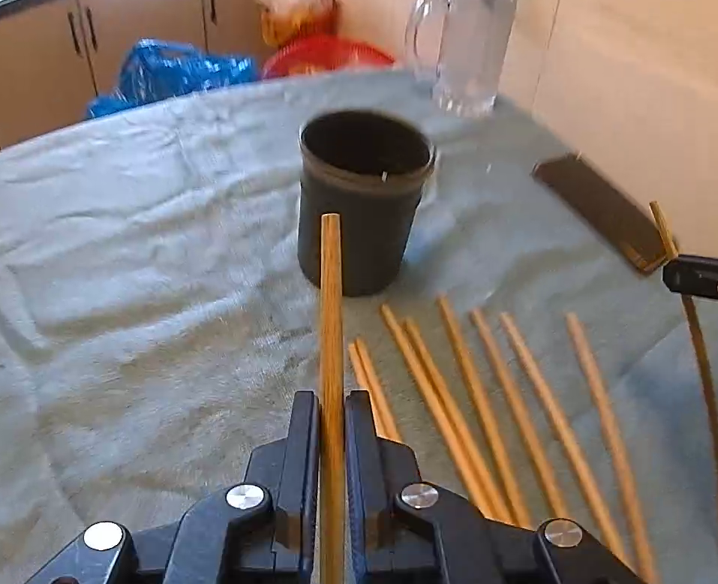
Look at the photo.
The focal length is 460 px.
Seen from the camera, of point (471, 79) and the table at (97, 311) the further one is point (471, 79).
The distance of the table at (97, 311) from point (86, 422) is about 85mm.
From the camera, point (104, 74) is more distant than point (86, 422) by 892mm.
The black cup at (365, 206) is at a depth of 265mm.
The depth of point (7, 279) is 285mm.
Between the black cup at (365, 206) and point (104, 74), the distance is 1292mm.
